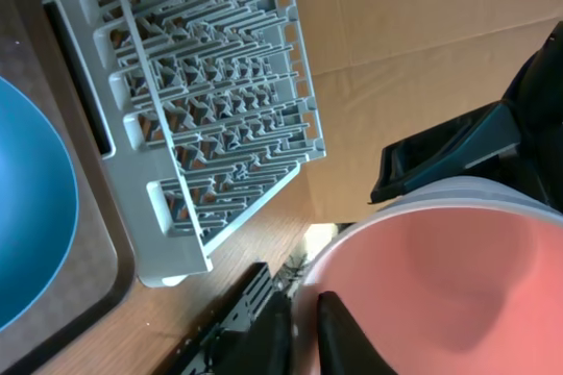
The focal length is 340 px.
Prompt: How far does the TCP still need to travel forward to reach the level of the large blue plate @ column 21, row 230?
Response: 16.3 cm

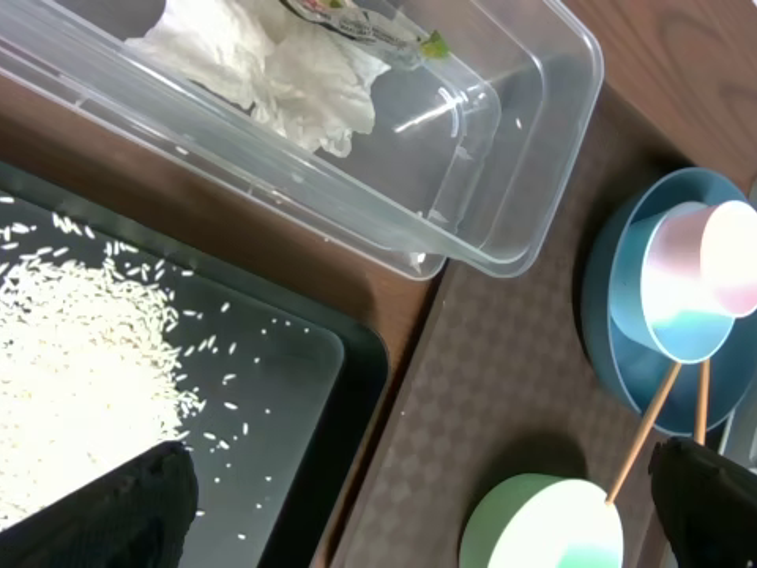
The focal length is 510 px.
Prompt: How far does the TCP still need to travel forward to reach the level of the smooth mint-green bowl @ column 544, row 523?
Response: 18.5 cm

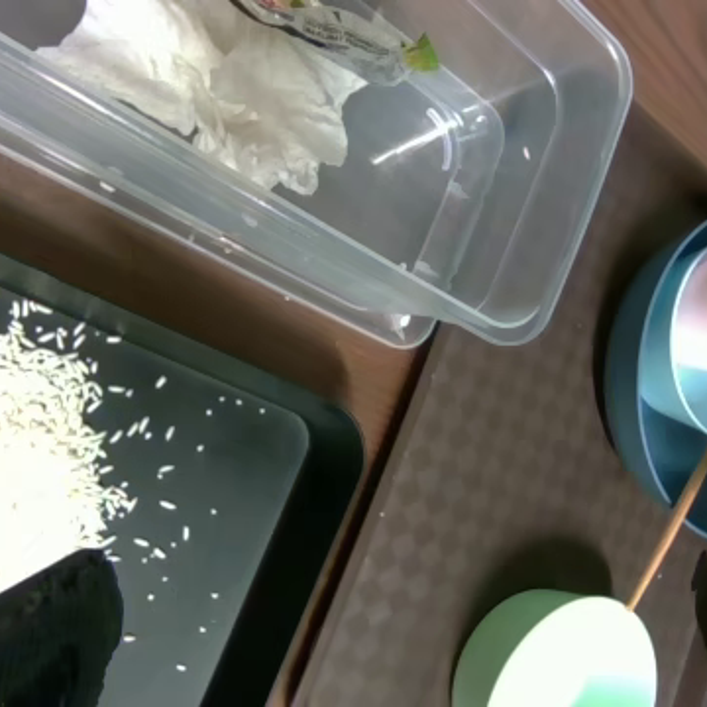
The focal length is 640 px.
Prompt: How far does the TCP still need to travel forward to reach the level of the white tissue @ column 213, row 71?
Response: 18.9 cm

